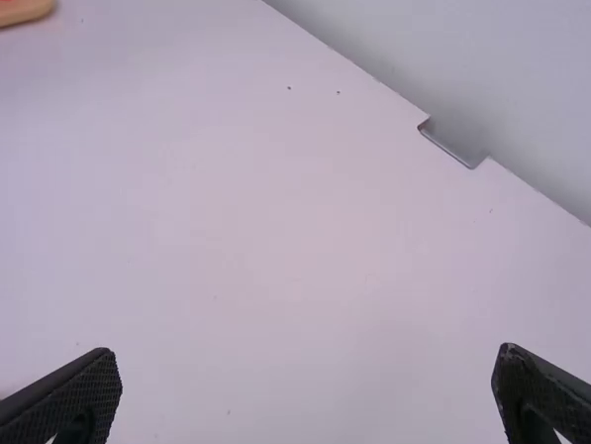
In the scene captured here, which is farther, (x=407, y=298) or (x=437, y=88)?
(x=437, y=88)

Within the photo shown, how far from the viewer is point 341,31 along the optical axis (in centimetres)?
43.3

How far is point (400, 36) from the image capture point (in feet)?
1.266

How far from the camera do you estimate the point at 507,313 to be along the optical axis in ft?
0.861

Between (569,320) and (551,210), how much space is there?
4.14 inches

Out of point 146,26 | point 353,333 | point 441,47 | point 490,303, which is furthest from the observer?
point 146,26

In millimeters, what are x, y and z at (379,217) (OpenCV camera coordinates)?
(64, -3, 296)

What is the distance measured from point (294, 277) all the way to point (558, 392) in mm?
192

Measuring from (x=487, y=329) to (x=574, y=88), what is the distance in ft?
0.680

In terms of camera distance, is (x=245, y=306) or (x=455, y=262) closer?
(x=245, y=306)

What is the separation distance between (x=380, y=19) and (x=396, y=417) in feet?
1.192

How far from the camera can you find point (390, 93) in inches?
15.47

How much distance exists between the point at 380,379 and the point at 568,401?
0.553 ft

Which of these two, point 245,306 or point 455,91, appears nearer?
point 245,306

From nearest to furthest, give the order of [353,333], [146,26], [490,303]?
[353,333] → [490,303] → [146,26]

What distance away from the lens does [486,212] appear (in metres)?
0.315

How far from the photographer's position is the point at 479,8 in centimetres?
32.3

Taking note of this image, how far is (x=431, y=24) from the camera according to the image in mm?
359

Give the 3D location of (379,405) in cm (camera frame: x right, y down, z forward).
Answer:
(4.8, 10.4, 21.6)

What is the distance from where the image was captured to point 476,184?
1.091 feet

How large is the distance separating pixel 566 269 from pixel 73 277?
348 mm

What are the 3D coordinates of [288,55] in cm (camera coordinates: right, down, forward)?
(-0.7, -17.2, 40.3)

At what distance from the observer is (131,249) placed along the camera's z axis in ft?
0.823
